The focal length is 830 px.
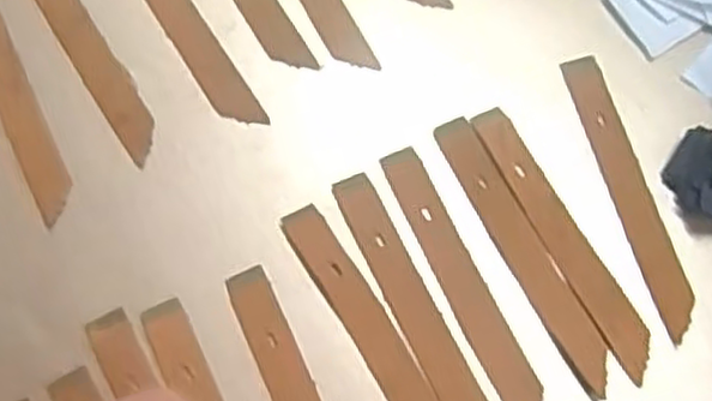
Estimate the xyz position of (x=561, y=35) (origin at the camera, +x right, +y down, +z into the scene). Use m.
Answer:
(0.092, -0.074, 0.370)

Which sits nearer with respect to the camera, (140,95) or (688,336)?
(688,336)

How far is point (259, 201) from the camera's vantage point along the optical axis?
346 mm

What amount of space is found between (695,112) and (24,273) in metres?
0.289

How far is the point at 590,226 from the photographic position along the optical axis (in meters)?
0.342

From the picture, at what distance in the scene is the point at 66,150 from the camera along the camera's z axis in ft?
1.156

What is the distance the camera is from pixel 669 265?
13.27 inches

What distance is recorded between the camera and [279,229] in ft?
1.123

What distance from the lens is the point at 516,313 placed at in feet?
1.074

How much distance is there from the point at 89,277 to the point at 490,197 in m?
0.167

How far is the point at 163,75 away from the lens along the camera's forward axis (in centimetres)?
36.4

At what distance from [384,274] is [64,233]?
5.21 inches

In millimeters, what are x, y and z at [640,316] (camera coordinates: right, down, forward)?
(114, 46, 329)

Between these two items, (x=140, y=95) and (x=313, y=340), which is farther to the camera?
(x=140, y=95)

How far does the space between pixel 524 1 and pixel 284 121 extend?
0.122 meters

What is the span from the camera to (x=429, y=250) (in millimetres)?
340

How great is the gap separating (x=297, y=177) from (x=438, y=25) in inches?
3.73

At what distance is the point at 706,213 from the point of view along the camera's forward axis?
334 millimetres

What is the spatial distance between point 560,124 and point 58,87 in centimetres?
21.8

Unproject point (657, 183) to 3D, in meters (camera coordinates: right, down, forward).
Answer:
(0.128, -0.007, 0.349)

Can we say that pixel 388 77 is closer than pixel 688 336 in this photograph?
No
